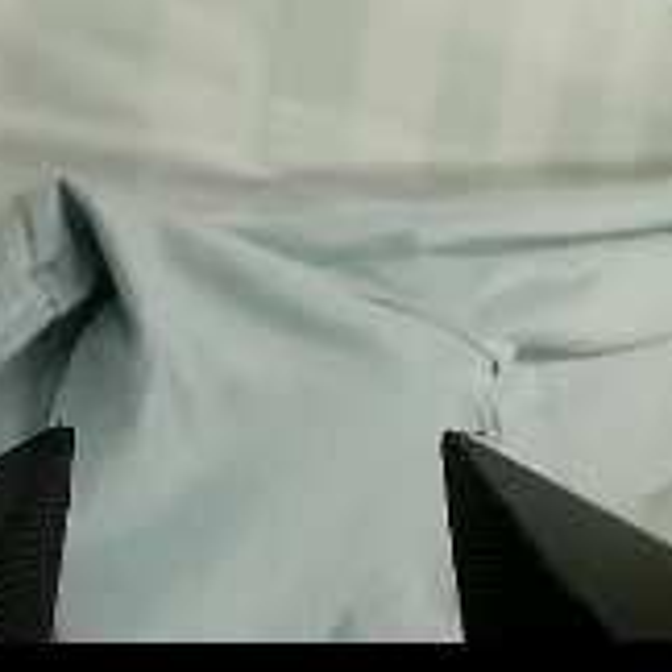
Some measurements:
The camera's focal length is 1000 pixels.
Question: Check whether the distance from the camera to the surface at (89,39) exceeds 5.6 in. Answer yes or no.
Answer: yes

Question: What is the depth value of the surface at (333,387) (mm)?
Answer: The camera is 318 mm from the surface at (333,387).

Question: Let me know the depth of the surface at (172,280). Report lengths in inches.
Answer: 10.2 in.

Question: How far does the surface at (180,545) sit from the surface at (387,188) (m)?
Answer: I'd say 0.129 m.

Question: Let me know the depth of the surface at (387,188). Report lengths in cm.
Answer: 32.0 cm, roughly.

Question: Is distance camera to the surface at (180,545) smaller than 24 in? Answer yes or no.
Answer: yes

